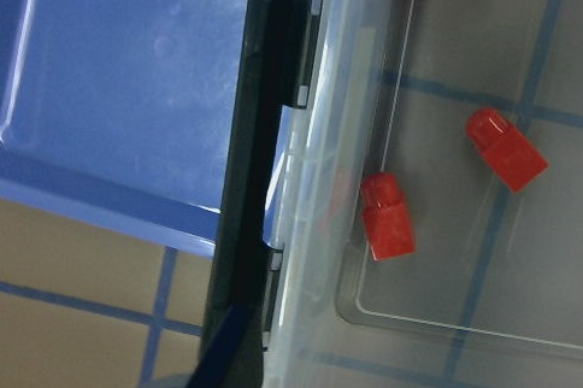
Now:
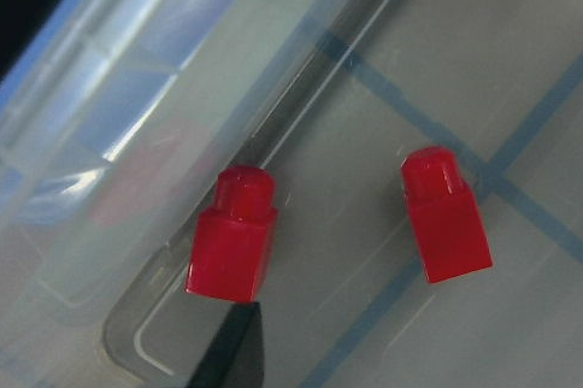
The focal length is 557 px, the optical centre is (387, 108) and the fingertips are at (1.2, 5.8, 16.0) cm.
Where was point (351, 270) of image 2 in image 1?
[465, 208]
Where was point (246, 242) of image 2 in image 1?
[395, 218]
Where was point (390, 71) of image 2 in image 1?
[431, 75]
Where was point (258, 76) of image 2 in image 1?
[358, 120]
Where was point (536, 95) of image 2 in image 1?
[530, 45]
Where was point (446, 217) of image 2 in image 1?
[506, 149]
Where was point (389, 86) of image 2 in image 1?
[434, 84]
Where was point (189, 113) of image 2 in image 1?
[340, 160]
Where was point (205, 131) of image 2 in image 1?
[347, 165]
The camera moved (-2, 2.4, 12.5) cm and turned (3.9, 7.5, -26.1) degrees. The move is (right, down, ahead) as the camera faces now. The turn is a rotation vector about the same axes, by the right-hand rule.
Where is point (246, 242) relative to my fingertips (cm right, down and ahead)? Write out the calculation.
Same point in image 1: (395, 218)
Lens distortion: small, but the point shifts too little to triangulate reliably
Estimated depth ≈ 24.0 cm
Right of the camera = (x - centre x) · depth / focal length = (246 - 387) · 24.0 / 557 = -6.1 cm
Down from the camera = (y - centre y) · depth / focal length = (242 - 108) · 24.0 / 557 = 5.8 cm
From the fingertips = (right, down, depth) - fingertips = (-6.1, 5.8, 24.0) - (1.2, 5.8, 16.0) = (-7.3, 0.0, 8.0) cm
Between the fingers? no
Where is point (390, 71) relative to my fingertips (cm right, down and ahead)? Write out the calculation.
Same point in image 1: (431, 75)
Lens distortion: small
Without the rotation = (431, 75) rotated by (-3.9, -7.5, 26.1) degrees = (362, 118)
Parallax in y = 118 - 71 = 47 px
Pixels from centre = 118 - 108 = 10 px
Depth = (focal length · move down - pixels from centre · move ahead) / parallax = (557 · 2.4 - 10 · 12.5) / 47 = (1336.8 - 125) / 47 = 1211.8 / 47 = 25.8 cm
Right of the camera = (x - centre x) · depth / focal length = (390 - 387) · 25.8 / 557 = 0.1 cm
Down from the camera = (y - centre y) · depth / focal length = (71 - 108) · 25.8 / 557 = -1.7 cm
From the fingertips = (right, down, depth) - fingertips = (0.1, -1.7, 25.8) - (1.2, 5.8, 16.0) = (-1.1, -7.5, 9.8) cm
Between the fingers? no
